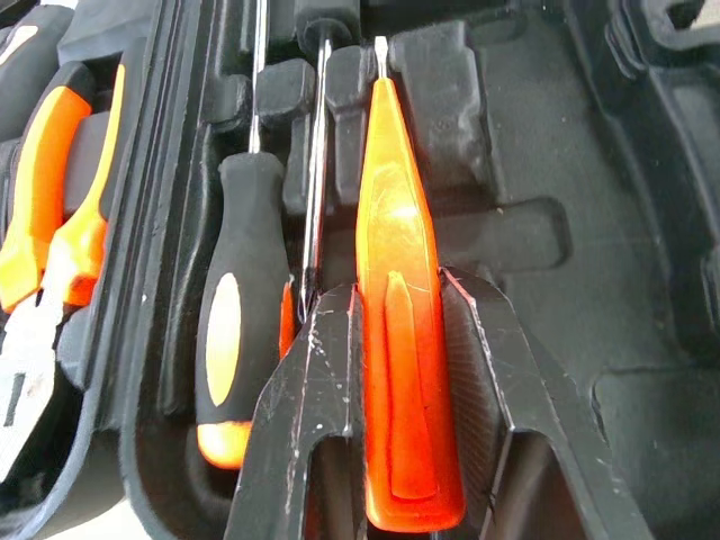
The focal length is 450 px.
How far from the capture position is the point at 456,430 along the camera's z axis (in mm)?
78

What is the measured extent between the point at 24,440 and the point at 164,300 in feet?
0.171

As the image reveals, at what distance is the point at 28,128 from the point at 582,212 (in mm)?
191

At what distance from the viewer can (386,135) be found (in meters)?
0.109

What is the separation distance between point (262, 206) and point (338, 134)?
0.029m

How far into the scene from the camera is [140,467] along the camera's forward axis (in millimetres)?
96

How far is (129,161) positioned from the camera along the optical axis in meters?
0.129

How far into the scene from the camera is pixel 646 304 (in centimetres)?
10.1

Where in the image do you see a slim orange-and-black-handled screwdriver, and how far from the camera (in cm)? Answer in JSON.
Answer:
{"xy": [230, 336], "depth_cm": 10.3}

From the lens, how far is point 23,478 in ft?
0.376

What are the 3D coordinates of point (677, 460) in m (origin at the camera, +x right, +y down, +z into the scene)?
(0.065, 0.039, 0.091)

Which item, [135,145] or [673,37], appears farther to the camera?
[135,145]

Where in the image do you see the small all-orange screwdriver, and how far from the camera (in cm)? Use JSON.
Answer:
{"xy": [398, 336], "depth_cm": 8.3}

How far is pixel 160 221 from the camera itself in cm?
11.8

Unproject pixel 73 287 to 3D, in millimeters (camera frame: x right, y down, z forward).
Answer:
(-82, 5, 126)

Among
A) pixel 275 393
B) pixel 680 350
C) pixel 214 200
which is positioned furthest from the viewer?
pixel 214 200

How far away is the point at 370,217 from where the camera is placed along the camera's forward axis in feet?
0.324

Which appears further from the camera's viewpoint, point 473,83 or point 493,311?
point 473,83
